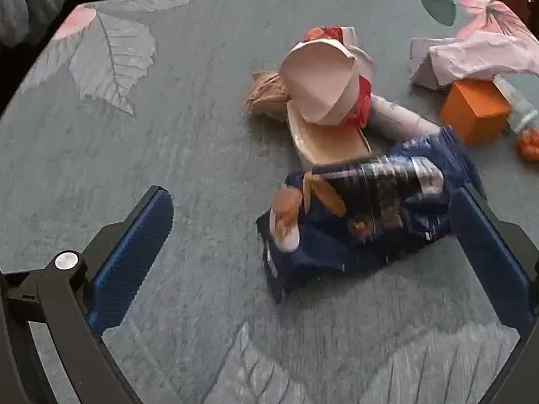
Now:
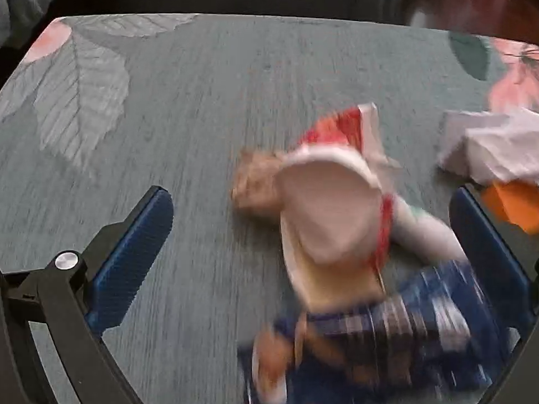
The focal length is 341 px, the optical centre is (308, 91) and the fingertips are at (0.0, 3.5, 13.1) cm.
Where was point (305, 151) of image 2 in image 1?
[300, 45]
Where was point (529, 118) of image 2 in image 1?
[481, 35]
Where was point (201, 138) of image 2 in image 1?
[218, 76]
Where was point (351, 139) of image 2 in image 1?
[334, 37]
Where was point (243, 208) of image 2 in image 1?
[257, 108]
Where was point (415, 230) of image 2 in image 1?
[392, 116]
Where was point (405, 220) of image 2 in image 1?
[384, 109]
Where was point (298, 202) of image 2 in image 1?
[298, 84]
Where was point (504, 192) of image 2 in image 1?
[463, 87]
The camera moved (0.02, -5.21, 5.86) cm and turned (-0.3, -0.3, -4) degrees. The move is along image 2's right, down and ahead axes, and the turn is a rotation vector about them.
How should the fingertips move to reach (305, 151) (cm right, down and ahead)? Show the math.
Same point in image 1: (300, 45)
Lens distortion: small
Without the rotation = (300, 45) rotated by (0.3, 0.3, 4) degrees = (305, 43)
Shift in y = 43 − 151 = -108 px
Pixels from centre = 43 − 91 = -48 px
Depth = (focal length × move down − pixels from centre × move ahead) / shift = (341 × (-5.21) − (-48) × 5.86) / (-108) = (-1776.61 − (-281.28)) / (-108) = -1495.33 / (-108) = 13.8 cm
Right of the camera = (x − centre x) × depth / focal length = (305 − 308) × 13.8 / 341 = -0.1 cm
Down from the camera = (y − centre y) × depth / focal length = (151 − 91) × 13.8 / 341 = 2.4 cm
From the fingertips = (right, down, depth) − fingertips = (-0.1, 2.4, 13.8) − (0.0, 3.5, 13.1) = (-0.1, -1.1, 0.7) cm
Between the fingers? maybe
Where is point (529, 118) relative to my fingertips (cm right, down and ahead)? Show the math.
Same point in image 1: (481, 35)
Lens distortion: too large to triangulate
Depth by eye ≈ 18.2 cm
Right of the camera ≈ 13.9 cm
Down from the camera ≈ 1.7 cm
From the fingertips = (right, down, depth) − fingertips = (13.9, 1.7, 18.2) − (0.0, 3.5, 13.1) = (13.9, -1.8, 5.1) cm
Between the fingers? no
